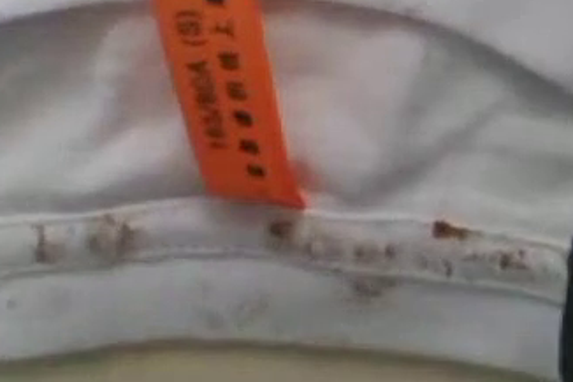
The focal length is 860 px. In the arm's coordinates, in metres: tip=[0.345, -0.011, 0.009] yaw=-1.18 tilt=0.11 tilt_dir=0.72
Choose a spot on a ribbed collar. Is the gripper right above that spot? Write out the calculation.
Ribbed collar: at (276, 266)
Going straight down, the gripper lands at: (269, 247)
Error right in the picture ≈ 0.002 m
Error up in the picture ≈ -0.004 m
Picture right, in the arm's axes = (cos(yaw), sin(yaw)) = (cos(-1.18), sin(-1.18)) = (0.381, -0.925)
Picture up, in the arm's axes = (-sin(yaw), cos(yaw)) = (0.925, 0.381)
Move = error right · picture right + error up · picture up = 0.002 · (0.381, -0.925) + (-0.004) · (0.925, 0.381) = (-0.003, -0.003) m
Goal = tip + move = (0.345, -0.011) + (-0.003, -0.003) = (0.342, -0.014) m
Distance to move = √((-0.003)² + (-0.003)²) = 0.004 m
Lined up (within 0.02 m)? 0.004 < 0.02, so yes
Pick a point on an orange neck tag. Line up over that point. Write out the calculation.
Orange neck tag: at (218, 60)
Going straight down, the gripper lands at: (269, 247)
Error right in the picture ≈ -0.007 m
Error up in the picture ≈ 0.033 m
Picture right, in the arm's axes = (cos(yaw), sin(yaw)) = (cos(-1.18), sin(-1.18)) = (0.381, -0.925)
Picture up, in the arm's axes = (-sin(yaw), cos(yaw)) = (0.925, 0.381)
Move = error right · picture right + error up · picture up = -0.007 · (0.381, -0.925) + 0.033 · (0.925, 0.381) = (0.028, 0.019) m
Goal = tip + move = (0.345, -0.011) + (0.028, 0.019) = (0.373, 0.008) m
Distance to move = √(0.028² + 0.019²) = 0.034 m
Already lined up (within 0.02 m)? 0.034 ≥ 0.02, so no
